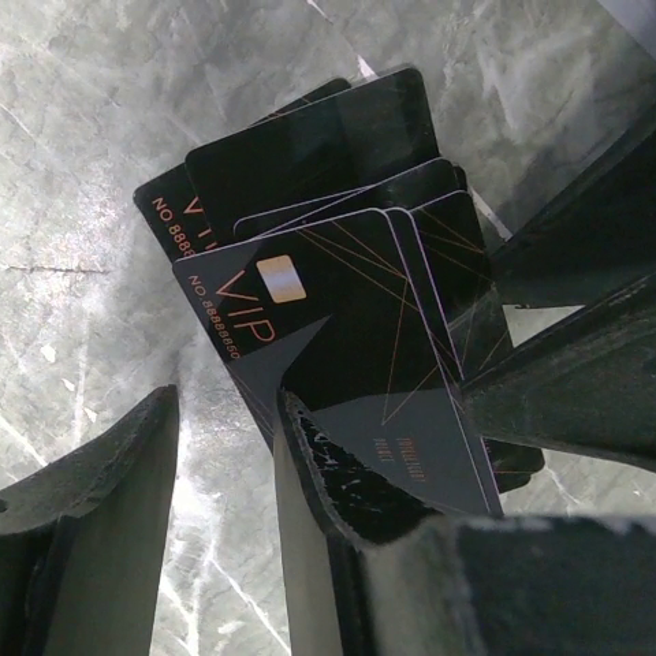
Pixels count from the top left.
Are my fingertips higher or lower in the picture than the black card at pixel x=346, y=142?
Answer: Lower.
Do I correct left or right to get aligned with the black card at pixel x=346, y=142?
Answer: Right.
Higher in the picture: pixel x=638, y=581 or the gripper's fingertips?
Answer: The gripper's fingertips.
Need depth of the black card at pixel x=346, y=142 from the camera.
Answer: Around 129mm.
